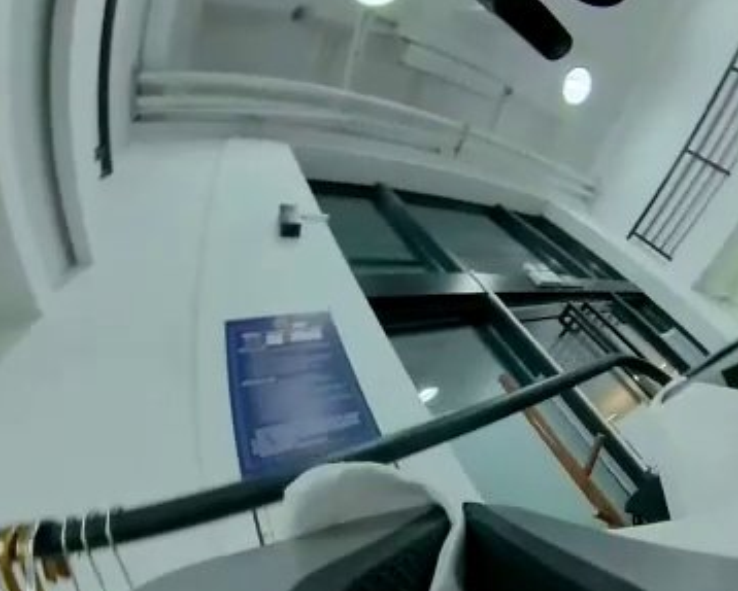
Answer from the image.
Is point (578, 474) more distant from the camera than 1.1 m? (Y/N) N
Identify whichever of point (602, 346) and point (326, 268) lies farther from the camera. point (602, 346)
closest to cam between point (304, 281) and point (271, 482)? point (271, 482)
